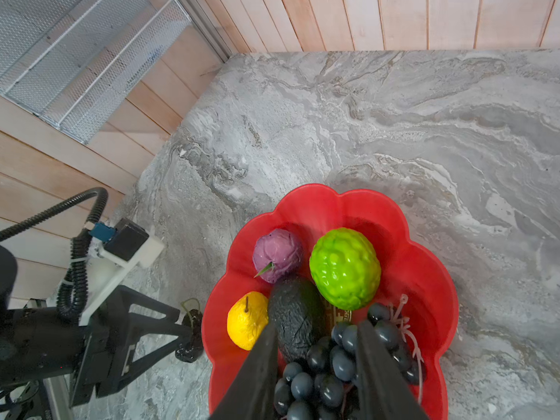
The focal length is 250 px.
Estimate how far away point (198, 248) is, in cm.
40.4
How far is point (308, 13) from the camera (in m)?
0.484
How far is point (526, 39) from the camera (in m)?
0.336
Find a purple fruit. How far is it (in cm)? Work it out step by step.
Location: (278, 253)
Opposite edges: (255, 267), (300, 241)
Size in pixels = √((300 - 255)² + (267 - 241)²) = 52 px
Actual size ≈ 5.5 cm
Distance = focal length · actual size / size in pixels = 250 · 5.5 / 52 = 26.4 cm
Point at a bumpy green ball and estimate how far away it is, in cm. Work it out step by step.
Location: (344, 264)
Opposite edges: (315, 284), (375, 254)
Size in pixels = √((375 - 315)² + (284 - 254)²) = 67 px
Actual size ≈ 6.2 cm
Distance = focal length · actual size / size in pixels = 250 · 6.2 / 67 = 23.1 cm
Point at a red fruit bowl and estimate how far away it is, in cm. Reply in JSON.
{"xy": [312, 211], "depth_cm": 30.4}
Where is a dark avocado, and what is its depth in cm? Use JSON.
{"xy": [295, 307], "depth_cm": 23.5}
